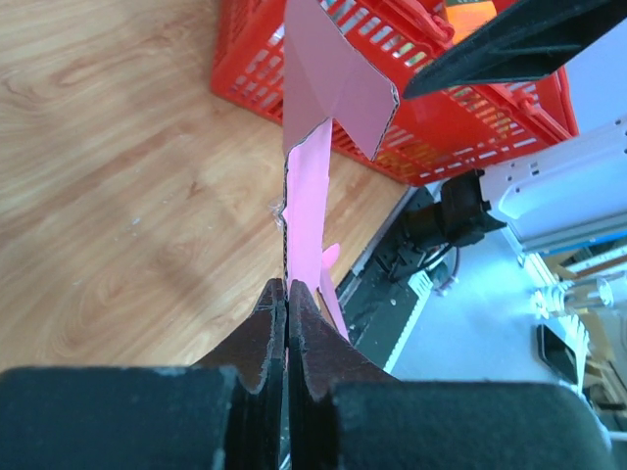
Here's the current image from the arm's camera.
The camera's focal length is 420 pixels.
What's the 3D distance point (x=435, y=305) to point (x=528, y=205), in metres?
about 0.214 metres
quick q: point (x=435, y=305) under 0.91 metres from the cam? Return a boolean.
true
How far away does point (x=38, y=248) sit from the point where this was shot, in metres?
about 0.336 metres
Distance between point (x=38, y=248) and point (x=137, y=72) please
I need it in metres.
about 0.219 metres
